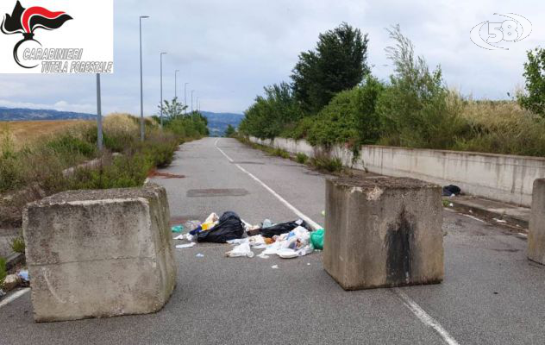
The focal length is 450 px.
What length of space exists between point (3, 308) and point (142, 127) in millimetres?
25566

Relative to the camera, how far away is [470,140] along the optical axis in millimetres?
14172

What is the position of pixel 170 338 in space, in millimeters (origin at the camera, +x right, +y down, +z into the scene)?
(-863, 1402, 3834)

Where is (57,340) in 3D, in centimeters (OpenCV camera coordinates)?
(-183, 143, 386)

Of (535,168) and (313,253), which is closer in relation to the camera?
(313,253)

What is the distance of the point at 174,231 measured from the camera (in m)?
7.97

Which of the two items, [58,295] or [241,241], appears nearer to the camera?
[58,295]

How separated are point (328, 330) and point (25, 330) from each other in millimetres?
2690

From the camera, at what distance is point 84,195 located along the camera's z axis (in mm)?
4621

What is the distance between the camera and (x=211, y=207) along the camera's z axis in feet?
34.8

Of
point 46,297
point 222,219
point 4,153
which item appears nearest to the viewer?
point 46,297

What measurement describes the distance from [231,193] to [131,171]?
322 cm

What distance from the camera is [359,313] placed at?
4.32 m

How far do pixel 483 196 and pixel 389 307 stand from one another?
8343 mm

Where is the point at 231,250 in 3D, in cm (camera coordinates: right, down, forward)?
(-60, 114, 662)

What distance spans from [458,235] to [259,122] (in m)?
42.3

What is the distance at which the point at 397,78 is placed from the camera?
53.8 feet

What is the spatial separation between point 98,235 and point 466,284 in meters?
4.01

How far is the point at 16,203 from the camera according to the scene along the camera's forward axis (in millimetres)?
8273

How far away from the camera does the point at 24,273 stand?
546 centimetres

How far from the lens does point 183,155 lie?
31.9m

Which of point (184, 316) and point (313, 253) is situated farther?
point (313, 253)

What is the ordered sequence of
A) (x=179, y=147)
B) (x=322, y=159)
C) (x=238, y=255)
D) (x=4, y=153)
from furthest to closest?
(x=179, y=147)
(x=322, y=159)
(x=4, y=153)
(x=238, y=255)
